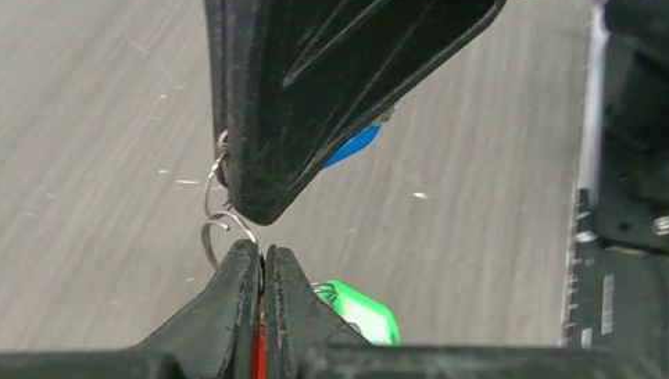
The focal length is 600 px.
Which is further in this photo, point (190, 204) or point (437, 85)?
point (437, 85)

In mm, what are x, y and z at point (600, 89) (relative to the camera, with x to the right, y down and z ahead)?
(194, -74, 462)

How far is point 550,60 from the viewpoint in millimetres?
487

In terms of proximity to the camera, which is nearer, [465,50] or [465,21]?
[465,21]

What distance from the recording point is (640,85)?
38.1 cm

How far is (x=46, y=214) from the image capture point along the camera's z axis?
43.6cm

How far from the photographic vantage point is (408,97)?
476mm

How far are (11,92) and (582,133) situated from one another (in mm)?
488

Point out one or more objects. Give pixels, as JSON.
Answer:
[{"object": "thin metal keyring", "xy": [217, 218]}, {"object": "green tag", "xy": [361, 314]}]

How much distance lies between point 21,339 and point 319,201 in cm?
21.8

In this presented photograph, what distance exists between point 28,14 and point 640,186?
594 millimetres

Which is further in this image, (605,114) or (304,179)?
(605,114)

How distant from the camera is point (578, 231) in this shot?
388 mm

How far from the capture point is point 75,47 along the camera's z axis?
565mm

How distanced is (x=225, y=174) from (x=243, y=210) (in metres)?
0.011

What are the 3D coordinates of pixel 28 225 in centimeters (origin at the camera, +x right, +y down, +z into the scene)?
(-23.2, 2.7, 43.1)

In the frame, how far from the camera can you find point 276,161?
144 mm

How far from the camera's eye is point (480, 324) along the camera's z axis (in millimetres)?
355
